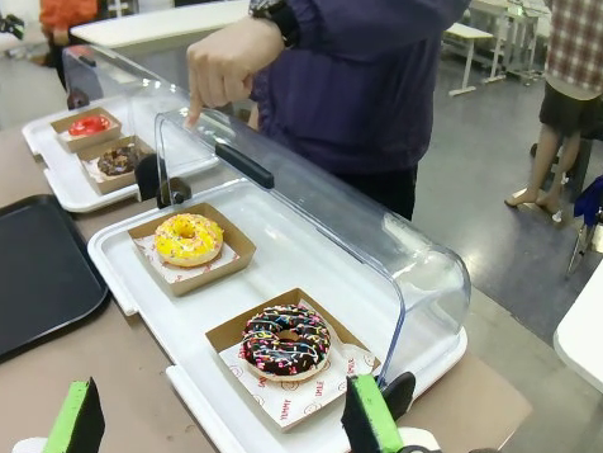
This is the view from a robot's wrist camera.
What's the depth to the tray at (13, 278)?
=> 59.9 cm from the camera.
For a two-finger grasp, how wide is the yellow donut at (188, 239)?
=> 9.1 cm
What's the camera's distance to the yellow donut at (188, 239)?
=> That's 60.9 cm.
What distance separates the yellow donut at (188, 239) from the tray at (13, 278)?
=> That's roughly 26.5 cm.
